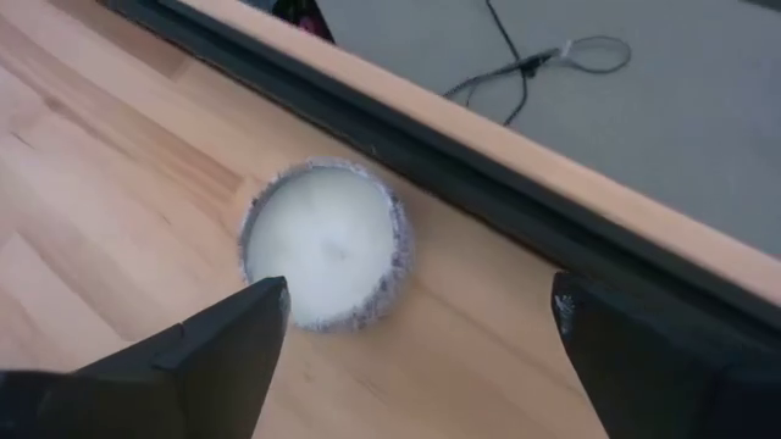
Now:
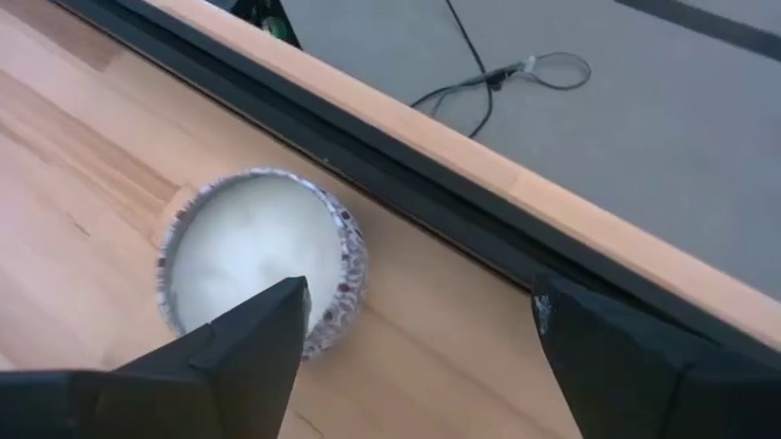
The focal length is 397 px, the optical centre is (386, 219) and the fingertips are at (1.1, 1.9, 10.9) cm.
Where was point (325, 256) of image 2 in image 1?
[378, 236]
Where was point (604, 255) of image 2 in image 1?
[643, 238]
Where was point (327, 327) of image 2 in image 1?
[383, 297]
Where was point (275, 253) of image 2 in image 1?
[333, 234]
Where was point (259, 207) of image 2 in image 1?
[321, 194]
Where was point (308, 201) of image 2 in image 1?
[363, 188]
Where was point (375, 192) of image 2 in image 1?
[422, 180]
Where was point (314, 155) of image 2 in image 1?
[364, 148]
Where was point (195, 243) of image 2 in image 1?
[266, 226]
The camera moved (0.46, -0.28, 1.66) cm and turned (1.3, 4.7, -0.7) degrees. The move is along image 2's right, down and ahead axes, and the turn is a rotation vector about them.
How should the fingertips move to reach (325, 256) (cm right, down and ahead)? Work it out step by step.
Same point in image 1: (378, 236)
Lens distortion: small
Without the rotation = (378, 236) rotated by (-1.3, -4.7, 0.7) degrees = (345, 245)
Shift in x = 345 - 325 = 20 px
Pixels from centre = 345 - 386 = -41 px
Depth = (focal length * move right - pixels from centre * move ahead) / shift = (397 * 0.46 - (-41) * 1.66) / 20 = (182.62 - (-68.06)) / 20 = 250.68 / 20 = 12.5 cm
Right of the camera = (x - centre x) * depth / focal length = (325 - 386) * 12.5 / 397 = -1.9 cm
Down from the camera = (y - centre y) * depth / focal length = (256 - 219) * 12.5 / 397 = 1.2 cm
From the fingertips = (right, down, depth) - fingertips = (-1.9, 1.2, 12.5) - (1.1, 1.9, 10.9) = (-3.0, -0.7, 1.6) cm
Between the fingers? no
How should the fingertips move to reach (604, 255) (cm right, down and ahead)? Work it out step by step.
Same point in image 1: (643, 238)
Lens distortion: small, but the parallax is too slight for a reliable depth
Estimated depth: about 12.2 cm
Right of the camera = (x - centre x) * depth / focal length = (604 - 386) * 12.2 / 397 = 6.7 cm
Down from the camera = (y - centre y) * depth / focal length = (255 - 219) * 12.2 / 397 = 1.1 cm
From the fingertips = (right, down, depth) - fingertips = (6.7, 1.1, 12.2) - (1.1, 1.9, 10.9) = (5.6, -0.8, 1.3) cm
Between the fingers? no
